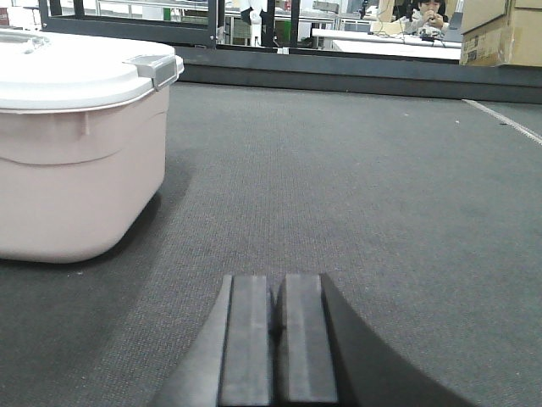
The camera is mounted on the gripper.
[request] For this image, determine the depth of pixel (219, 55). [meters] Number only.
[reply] 0.964
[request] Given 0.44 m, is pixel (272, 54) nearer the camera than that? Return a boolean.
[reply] false
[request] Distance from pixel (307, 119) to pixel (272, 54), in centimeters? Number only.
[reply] 27.0
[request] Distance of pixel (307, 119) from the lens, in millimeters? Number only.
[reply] 774
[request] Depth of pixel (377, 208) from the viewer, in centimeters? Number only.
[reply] 46.1
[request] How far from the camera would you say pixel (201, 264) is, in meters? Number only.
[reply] 0.349
